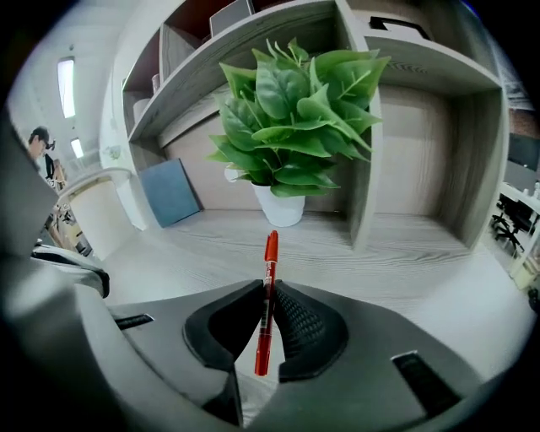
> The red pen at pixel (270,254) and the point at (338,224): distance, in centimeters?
17.0 cm
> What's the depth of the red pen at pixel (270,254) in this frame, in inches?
5.2 in
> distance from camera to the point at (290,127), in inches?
3.4 in
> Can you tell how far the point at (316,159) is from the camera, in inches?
6.0 in
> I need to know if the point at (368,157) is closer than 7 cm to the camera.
no
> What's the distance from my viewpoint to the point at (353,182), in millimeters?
201 mm
